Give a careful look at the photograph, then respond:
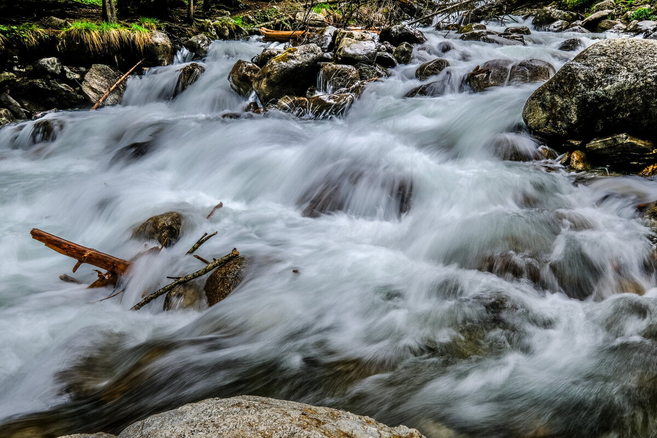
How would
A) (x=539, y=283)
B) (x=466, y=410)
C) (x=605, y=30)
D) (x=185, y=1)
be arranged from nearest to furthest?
(x=466, y=410), (x=539, y=283), (x=605, y=30), (x=185, y=1)

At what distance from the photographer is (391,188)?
17.3 feet

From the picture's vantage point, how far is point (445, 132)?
670 centimetres

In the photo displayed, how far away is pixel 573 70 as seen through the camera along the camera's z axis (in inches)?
197

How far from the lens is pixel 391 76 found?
879 cm

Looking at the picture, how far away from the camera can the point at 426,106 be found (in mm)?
7648

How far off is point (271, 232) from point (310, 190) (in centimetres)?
109

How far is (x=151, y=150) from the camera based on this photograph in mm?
7199

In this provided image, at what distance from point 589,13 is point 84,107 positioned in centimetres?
1821

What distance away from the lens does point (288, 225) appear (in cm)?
496

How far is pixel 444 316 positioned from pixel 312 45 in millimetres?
7698

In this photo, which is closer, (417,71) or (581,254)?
(581,254)

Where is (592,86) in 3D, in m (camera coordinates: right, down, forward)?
(3.43, -1.72, 4.88)

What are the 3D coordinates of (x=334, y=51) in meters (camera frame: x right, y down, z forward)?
(0.16, -4.17, 9.35)

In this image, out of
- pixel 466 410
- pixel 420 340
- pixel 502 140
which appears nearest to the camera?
pixel 466 410

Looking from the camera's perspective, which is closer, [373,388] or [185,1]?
[373,388]

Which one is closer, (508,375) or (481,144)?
(508,375)

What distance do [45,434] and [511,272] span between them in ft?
12.1

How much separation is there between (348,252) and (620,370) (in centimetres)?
258

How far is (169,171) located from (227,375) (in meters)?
4.91

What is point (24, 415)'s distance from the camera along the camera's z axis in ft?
7.83

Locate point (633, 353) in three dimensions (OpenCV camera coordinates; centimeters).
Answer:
(206, 91, 254)

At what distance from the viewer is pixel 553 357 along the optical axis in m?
2.64
